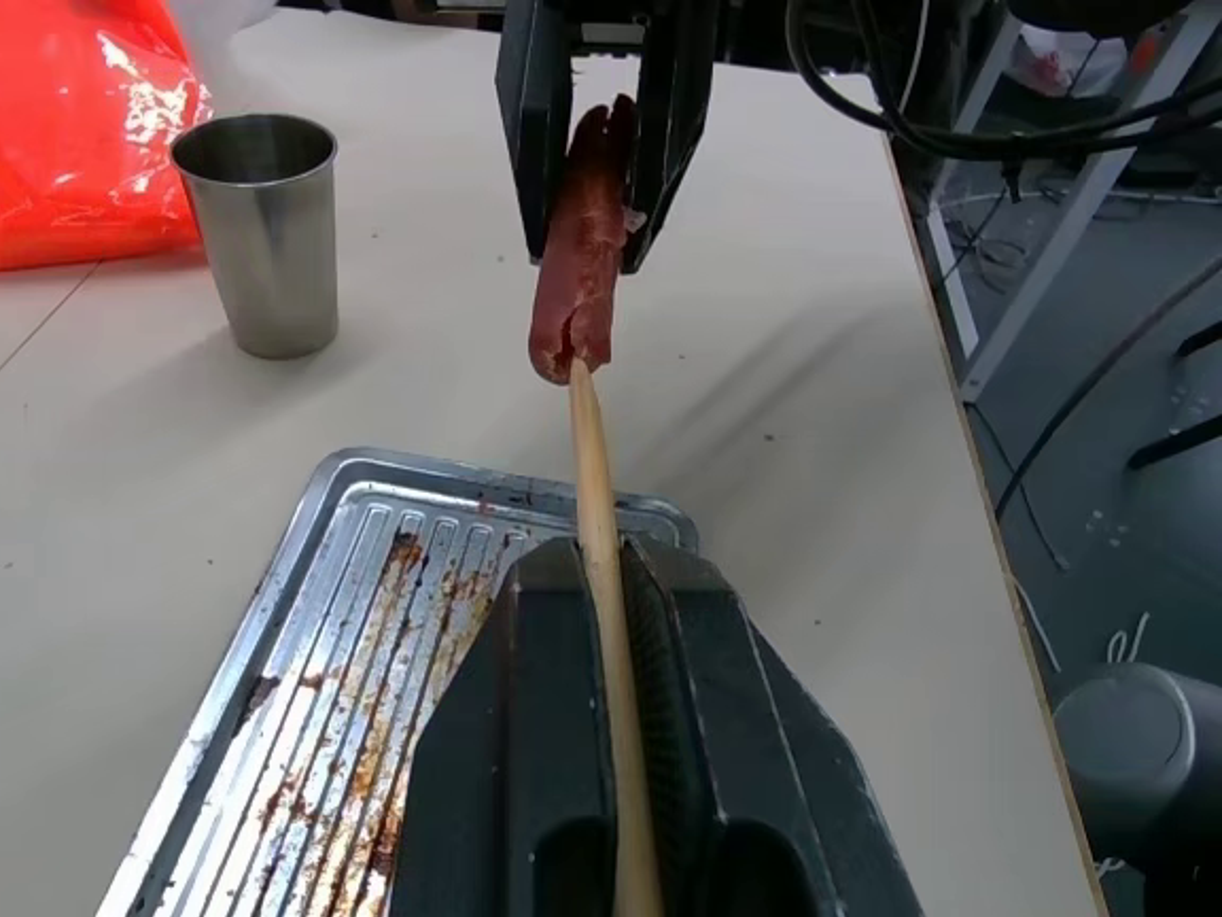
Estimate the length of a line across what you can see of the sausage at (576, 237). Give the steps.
Real span ≈ 1.4 cm
Edge pixels: (547, 234), (623, 244)
Span in the image = √((623 - 547)² + (244 - 234)²) = 77 px
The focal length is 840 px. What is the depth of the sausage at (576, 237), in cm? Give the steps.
Depth = focal length · real span / span in the image = 840 · 1.4 / 77 = 15.3 cm
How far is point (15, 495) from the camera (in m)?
0.303
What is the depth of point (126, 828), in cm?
22.1
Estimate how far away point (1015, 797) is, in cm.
24.7
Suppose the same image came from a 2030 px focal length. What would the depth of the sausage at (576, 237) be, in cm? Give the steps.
Depth = focal length · real span / span in the image = 2030 · 1.4 / 77 = 36.9 cm
